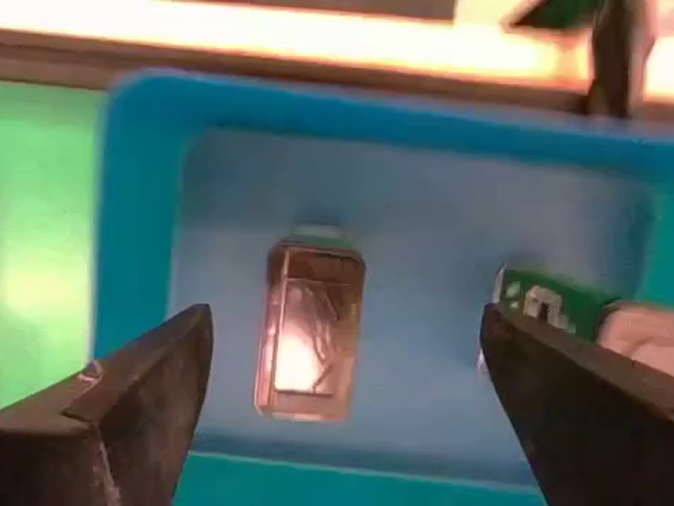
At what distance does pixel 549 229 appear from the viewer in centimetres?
22.4

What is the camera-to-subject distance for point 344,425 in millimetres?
237

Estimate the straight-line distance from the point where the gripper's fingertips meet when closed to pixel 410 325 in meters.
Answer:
0.126

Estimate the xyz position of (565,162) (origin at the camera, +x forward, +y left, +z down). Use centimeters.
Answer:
(21.7, -10.6, -4.2)

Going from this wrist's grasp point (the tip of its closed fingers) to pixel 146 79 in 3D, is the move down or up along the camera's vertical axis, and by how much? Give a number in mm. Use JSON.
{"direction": "up", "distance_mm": 75}

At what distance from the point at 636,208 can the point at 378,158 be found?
126 millimetres

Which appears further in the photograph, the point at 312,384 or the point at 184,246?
the point at 184,246

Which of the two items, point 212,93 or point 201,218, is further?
point 201,218

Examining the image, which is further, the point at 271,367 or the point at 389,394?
the point at 389,394

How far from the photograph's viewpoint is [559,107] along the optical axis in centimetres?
19.8

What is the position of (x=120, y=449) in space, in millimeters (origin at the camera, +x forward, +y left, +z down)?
(63, 31, 28)

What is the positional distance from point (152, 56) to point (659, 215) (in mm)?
245

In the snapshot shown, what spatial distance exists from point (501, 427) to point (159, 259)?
19.0cm

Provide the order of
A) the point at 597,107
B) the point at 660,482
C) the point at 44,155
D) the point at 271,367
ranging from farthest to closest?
the point at 44,155, the point at 597,107, the point at 271,367, the point at 660,482

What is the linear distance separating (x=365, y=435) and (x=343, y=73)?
0.578 ft

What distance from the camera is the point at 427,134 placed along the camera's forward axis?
18.5 cm

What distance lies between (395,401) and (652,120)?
0.171m

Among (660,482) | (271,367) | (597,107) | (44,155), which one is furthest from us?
(44,155)

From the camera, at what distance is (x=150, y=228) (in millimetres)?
193

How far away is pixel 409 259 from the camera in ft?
0.738

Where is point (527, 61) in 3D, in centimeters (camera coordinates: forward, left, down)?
(19.8, -8.1, -8.2)

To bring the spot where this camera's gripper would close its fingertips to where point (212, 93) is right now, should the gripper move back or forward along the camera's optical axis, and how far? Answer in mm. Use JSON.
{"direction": "forward", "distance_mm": 49}

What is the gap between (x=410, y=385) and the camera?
0.235 meters

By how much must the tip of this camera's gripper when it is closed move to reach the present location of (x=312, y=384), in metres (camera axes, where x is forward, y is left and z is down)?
(0.036, 0.013, 0.024)

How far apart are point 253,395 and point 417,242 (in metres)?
0.113

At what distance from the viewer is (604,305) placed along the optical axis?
15.2 cm

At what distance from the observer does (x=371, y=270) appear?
22.6 cm
